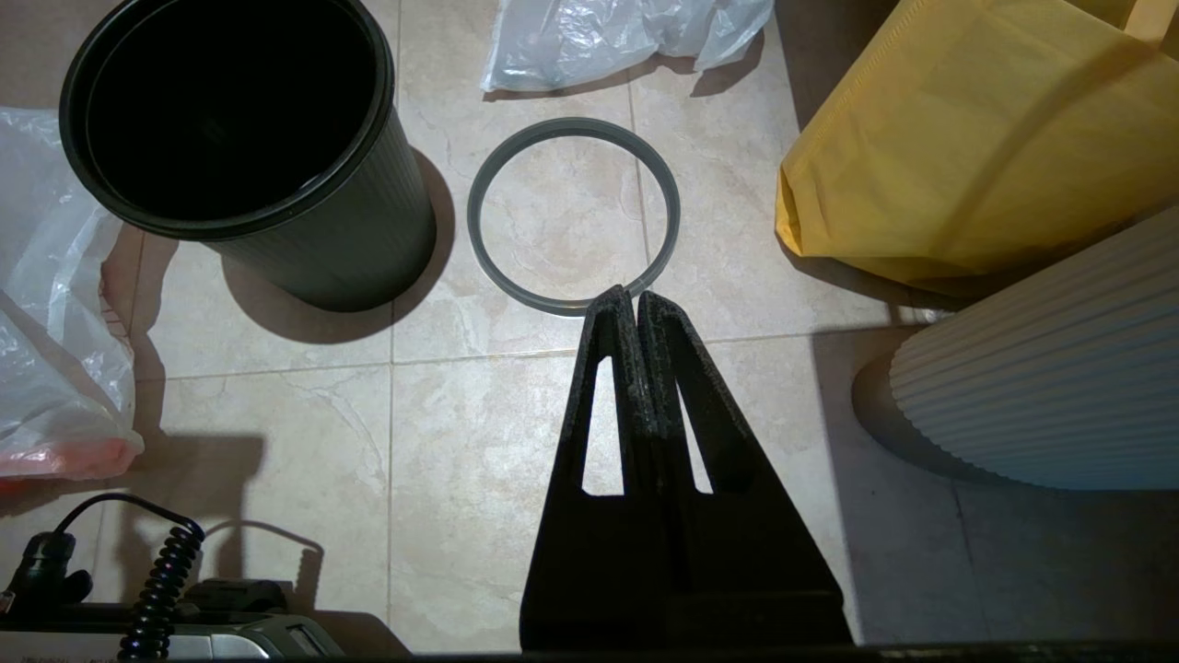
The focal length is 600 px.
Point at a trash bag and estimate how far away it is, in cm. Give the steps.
Location: (566, 42)
Opposite edges: (492, 46), (747, 46)
Apparent size = 747 − 492 = 255 px
True size ≈ 31.0 cm
Depth = focal length × true size / apparent size = 600 × 31.0 / 255 = 72.9 cm
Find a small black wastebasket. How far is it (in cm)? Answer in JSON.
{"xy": [235, 144], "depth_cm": 62.1}
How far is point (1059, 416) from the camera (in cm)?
41.2
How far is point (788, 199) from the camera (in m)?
0.706
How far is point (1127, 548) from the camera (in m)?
0.640
